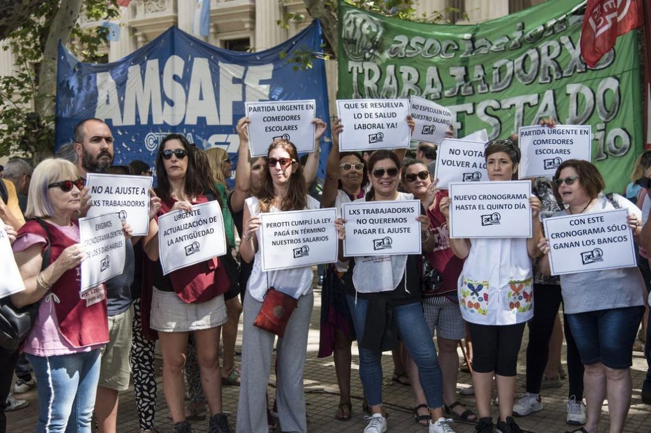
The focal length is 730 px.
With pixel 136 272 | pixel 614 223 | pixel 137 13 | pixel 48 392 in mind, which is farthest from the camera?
pixel 137 13

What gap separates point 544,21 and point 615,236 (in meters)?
2.48

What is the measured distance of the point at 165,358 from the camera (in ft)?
15.1

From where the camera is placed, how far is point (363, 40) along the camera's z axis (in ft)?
21.6

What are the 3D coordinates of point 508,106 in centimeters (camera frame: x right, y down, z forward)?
(154, -93, 616)

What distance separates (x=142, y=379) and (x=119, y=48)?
27995 mm

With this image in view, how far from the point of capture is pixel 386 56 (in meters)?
6.56

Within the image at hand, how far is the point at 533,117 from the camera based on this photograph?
6.04 metres

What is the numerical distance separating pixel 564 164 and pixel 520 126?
169cm

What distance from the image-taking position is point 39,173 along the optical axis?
12.3ft

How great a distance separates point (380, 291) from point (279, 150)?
3.65 feet

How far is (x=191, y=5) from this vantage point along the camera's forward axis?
95.8ft

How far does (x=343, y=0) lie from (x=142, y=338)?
11.6ft

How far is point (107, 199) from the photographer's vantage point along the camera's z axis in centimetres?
421

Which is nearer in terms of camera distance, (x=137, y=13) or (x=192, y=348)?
(x=192, y=348)

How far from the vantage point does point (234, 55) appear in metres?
7.58

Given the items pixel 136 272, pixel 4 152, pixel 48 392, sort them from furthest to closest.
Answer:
pixel 4 152, pixel 136 272, pixel 48 392

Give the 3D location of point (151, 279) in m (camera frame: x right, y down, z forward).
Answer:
(-1.12, 0.40, 4.68)

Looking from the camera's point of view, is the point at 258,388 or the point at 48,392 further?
the point at 258,388

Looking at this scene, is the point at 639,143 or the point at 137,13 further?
the point at 137,13

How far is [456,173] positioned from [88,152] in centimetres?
243

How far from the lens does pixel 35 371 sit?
145 inches

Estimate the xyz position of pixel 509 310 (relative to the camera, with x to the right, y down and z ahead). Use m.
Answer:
(1.12, 0.57, 4.45)
